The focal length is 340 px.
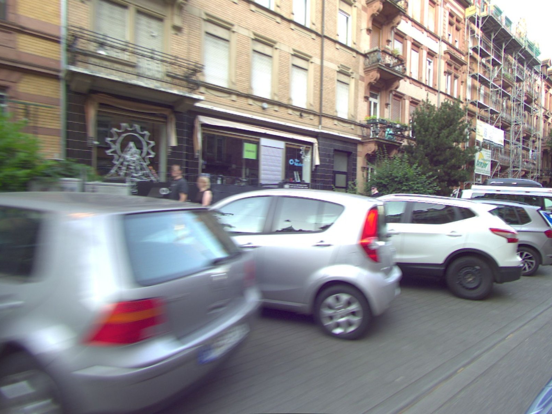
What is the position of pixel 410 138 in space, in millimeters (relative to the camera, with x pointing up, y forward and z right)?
(3464, 17603, 7048)

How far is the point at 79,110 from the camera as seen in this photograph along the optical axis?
33.2 feet

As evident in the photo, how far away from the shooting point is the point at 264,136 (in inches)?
561

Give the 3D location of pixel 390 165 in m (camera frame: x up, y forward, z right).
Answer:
(1.95, 16.62, 5.67)

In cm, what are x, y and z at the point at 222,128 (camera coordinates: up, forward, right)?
(288, 1306, -202)

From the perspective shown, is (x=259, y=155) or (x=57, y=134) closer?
(x=57, y=134)

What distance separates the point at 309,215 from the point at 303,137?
38.8ft

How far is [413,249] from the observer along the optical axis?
5.63m

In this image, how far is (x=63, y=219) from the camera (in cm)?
215

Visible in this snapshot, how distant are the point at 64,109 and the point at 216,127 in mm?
4741

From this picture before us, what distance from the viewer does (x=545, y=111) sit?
38.8 meters

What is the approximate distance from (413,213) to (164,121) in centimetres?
891

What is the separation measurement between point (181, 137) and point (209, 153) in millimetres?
6902

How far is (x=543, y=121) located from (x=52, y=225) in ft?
164

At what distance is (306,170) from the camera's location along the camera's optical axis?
53.5 feet

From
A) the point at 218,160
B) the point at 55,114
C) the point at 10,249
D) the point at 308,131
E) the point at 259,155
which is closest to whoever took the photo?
the point at 10,249

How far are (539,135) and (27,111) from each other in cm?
4666

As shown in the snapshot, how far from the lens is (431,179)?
51.1 feet

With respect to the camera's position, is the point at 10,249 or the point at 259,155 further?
the point at 259,155

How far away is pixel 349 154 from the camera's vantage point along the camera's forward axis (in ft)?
58.5

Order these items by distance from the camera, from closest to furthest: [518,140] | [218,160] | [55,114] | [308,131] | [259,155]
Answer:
[55,114] → [259,155] → [308,131] → [218,160] → [518,140]

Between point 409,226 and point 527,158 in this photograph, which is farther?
point 527,158

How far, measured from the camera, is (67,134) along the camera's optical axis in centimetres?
995
